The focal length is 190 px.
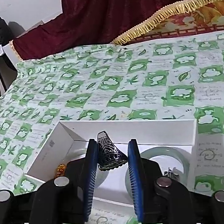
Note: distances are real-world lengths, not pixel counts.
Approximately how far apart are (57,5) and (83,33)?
472 mm

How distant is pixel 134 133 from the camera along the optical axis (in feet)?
0.728

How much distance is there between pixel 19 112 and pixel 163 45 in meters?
0.371

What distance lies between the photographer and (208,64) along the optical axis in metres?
0.288

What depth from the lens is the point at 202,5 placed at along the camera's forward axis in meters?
0.322

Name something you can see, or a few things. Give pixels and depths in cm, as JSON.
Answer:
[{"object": "dark filigree cone-shaped ornament", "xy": [109, 151], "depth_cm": 12.7}, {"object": "shallow white cardboard box", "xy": [64, 147], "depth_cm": 27.2}]

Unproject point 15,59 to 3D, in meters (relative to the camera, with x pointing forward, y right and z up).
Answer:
(0.627, -0.360, 0.192)

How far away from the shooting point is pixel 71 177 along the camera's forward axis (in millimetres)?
88

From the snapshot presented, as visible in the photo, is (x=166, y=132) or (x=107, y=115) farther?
(x=107, y=115)

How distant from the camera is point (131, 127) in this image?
0.216 m

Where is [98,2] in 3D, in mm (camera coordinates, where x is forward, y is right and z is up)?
(394, -32, 256)

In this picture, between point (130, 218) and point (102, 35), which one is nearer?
point (130, 218)

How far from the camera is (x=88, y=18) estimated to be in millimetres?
426

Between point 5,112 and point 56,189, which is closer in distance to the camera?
point 56,189

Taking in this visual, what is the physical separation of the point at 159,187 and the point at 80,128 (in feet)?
0.641

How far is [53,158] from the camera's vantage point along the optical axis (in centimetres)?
25.1

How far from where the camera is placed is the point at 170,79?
0.986 ft

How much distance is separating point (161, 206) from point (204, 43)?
359 millimetres
